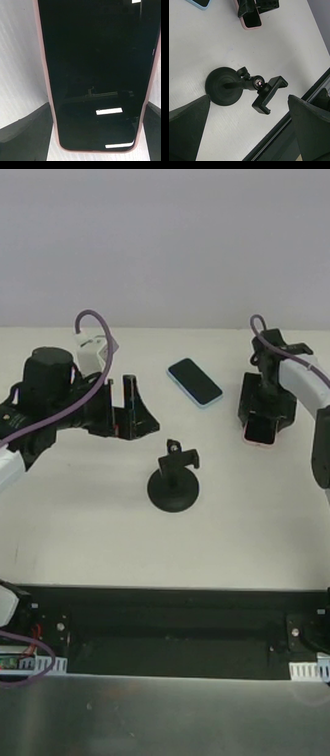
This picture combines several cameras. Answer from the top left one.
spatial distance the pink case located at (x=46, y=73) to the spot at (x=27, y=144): 6 cm
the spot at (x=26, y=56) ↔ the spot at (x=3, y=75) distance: 3 cm
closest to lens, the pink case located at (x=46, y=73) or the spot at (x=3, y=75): The pink case located at (x=46, y=73)
